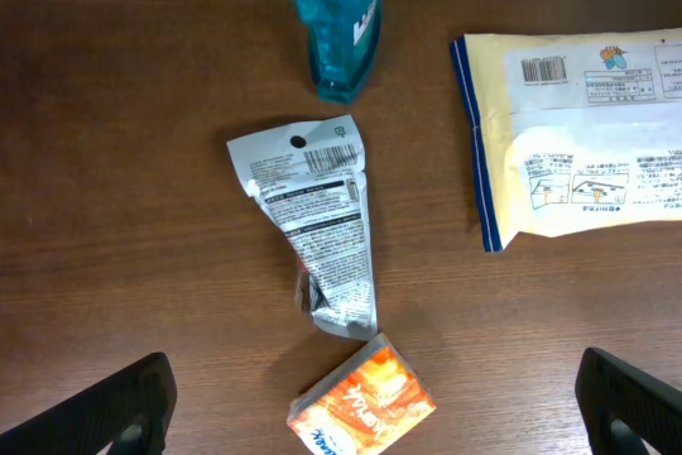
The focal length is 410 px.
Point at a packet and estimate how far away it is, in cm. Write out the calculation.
Location: (625, 120)
Edge pixels: (616, 35), (628, 223)
Span in the image = sqrt((628 - 616)**2 + (223 - 35)**2) = 188 px
True span ~ 11.6 cm
Distance = focal length * true span / span in the image = 410 * 11.6 / 188 = 25.3 cm
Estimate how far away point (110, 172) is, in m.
0.253
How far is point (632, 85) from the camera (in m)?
0.242
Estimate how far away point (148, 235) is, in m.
0.255
